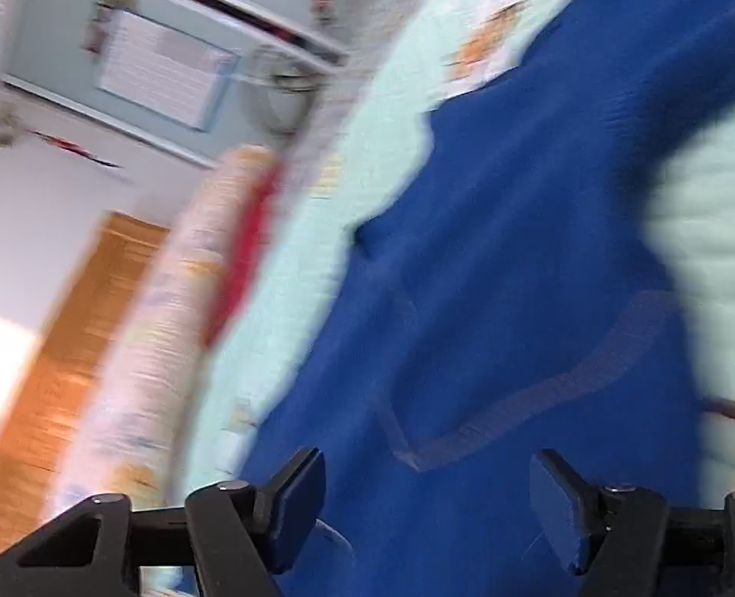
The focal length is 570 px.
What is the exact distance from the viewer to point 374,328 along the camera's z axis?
0.412 metres

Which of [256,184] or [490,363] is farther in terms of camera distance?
[256,184]

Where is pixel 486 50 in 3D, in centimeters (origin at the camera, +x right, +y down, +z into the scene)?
(9.3, -20.5, 43.7)

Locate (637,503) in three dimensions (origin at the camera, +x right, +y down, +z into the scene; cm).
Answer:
(4.5, 3.5, 8.5)

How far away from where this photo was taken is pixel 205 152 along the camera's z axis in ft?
9.019

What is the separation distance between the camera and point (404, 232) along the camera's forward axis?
0.421m

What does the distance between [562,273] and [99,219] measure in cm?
233.5

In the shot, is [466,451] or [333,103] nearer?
[466,451]

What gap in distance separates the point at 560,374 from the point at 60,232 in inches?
89.84

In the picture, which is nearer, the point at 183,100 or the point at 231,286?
the point at 231,286

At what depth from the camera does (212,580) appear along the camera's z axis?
6.7 centimetres

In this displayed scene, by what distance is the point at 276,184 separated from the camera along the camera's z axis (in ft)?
5.839

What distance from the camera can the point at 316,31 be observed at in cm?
235.4

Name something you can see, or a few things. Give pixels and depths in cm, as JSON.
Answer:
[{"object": "flowered bolster", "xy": [175, 299], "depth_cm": 126.2}, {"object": "wooden headboard", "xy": [69, 345], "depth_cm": 154.1}, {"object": "sweater", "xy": [508, 282], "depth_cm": 25.7}]

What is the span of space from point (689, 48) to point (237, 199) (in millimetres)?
1532

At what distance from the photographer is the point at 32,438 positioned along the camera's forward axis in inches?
51.23

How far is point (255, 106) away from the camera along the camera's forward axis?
2.599m

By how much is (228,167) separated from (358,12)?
1.073 m
